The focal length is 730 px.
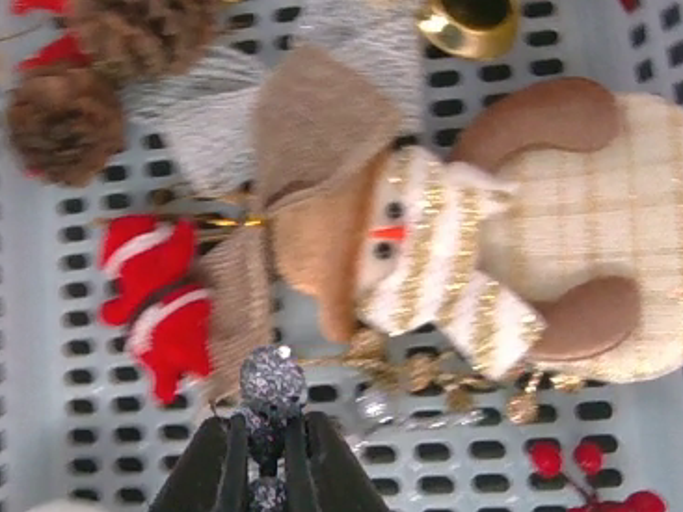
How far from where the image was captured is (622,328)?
0.190m

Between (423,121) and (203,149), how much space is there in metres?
0.070

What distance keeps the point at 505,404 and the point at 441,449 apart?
0.023m

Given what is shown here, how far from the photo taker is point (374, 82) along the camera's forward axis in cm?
21.9

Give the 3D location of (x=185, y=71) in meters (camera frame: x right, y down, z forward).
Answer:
(-0.050, -0.059, 0.226)

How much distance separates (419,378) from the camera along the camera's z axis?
0.226 meters

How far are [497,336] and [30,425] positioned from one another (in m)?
0.148

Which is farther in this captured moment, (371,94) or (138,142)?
(138,142)

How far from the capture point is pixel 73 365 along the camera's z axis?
0.773 feet

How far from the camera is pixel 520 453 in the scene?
0.227m

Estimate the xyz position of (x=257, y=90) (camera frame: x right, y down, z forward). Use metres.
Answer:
(-0.025, -0.050, 0.214)

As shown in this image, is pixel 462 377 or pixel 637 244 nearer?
pixel 637 244

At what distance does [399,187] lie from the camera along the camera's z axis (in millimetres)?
218

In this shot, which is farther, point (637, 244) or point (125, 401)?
point (125, 401)

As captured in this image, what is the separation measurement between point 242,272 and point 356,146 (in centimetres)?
5.0

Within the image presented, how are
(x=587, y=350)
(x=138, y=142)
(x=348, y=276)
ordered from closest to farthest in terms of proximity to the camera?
(x=587, y=350) < (x=348, y=276) < (x=138, y=142)

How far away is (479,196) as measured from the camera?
0.201m

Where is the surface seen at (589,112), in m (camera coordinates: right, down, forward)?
(0.064, -0.038, 0.197)

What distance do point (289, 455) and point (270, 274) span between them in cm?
14.1

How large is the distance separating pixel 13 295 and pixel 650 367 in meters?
0.186

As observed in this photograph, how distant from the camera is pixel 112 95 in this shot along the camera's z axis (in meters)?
0.213

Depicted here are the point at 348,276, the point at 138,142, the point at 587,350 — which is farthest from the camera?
the point at 138,142

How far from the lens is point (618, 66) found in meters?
0.223
